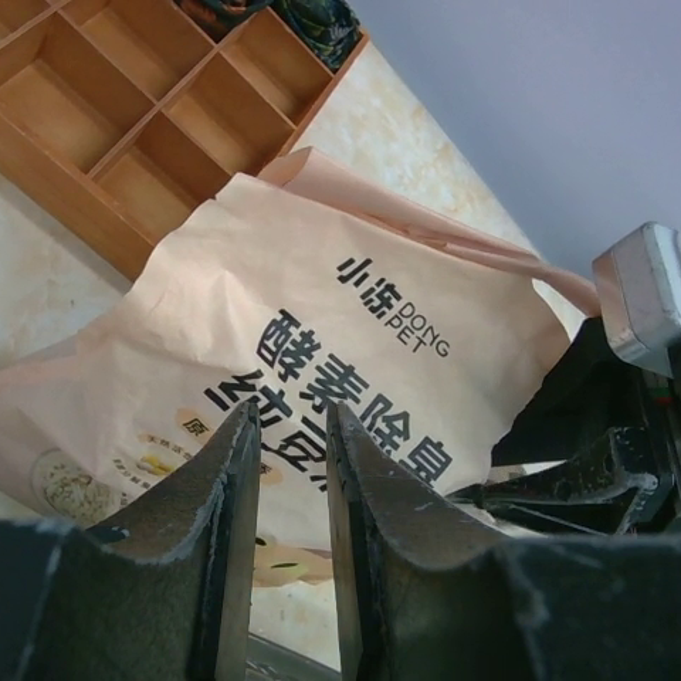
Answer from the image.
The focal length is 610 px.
Question: you're the gripper. is the bag seen at (314, 298) less than 20 cm from your fingertips? Answer yes or no.
Answer: Yes

